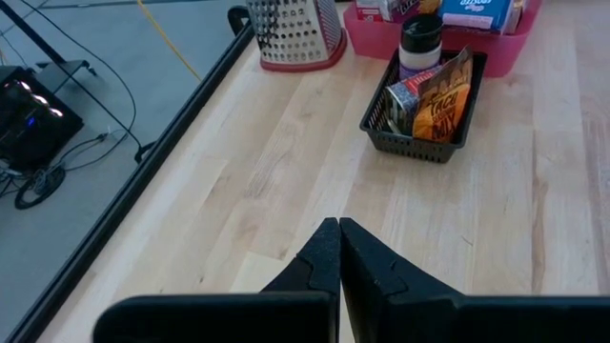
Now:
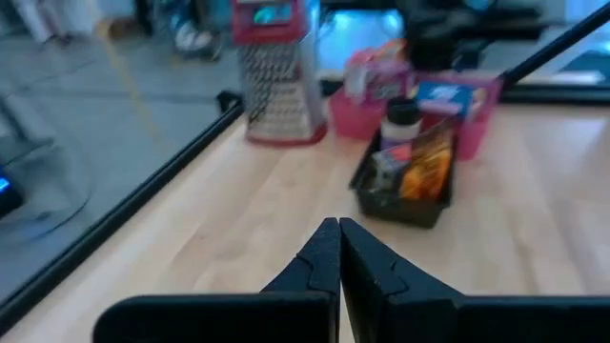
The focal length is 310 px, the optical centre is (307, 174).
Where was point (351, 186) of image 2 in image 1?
[364, 126]
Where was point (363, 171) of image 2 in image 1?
[377, 106]
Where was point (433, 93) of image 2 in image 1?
[462, 2]
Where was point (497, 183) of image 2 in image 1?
[528, 105]
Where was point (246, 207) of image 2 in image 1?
[266, 144]
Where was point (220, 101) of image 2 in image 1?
[230, 21]
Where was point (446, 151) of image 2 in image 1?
[465, 85]
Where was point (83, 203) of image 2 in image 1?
[131, 122]
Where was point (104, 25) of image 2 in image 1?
out of view
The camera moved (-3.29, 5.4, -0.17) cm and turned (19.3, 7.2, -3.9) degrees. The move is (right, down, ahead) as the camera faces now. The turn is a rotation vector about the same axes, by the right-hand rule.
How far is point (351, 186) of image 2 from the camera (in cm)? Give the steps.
In image 1: (364, 126)
Lens distortion: small
Without the rotation = (364, 126) rotated by (-19.3, -7.2, 3.9) degrees = (324, 234)
Shift in y = 234 − 186 = 48 px
Pixels from centre = 234 − 174 = 60 px
Depth = (focal length × move down − pixels from centre × move ahead) ÷ shift = (310 × 5.4 − 60 × (-0.17)) ÷ 48 = (1674 − (-10.2)) ÷ 48 = 1684.2 ÷ 48 = 35.1 cm
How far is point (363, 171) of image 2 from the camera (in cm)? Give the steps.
In image 1: (377, 106)
Lens distortion: small
Without the rotation = (377, 106) rotated by (-19.3, -7.2, 3.9) degrees = (337, 215)
Shift in y = 215 − 171 = 44 px
Pixels from centre = 215 − 174 = 41 px
Depth = (focal length × move down − pixels from centre × move ahead) ÷ shift = (310 × 5.4 − 41 × (-0.17)) ÷ 44 = (1674 − (-6.97)) ÷ 44 = 1680.97 ÷ 44 = 38.2 cm
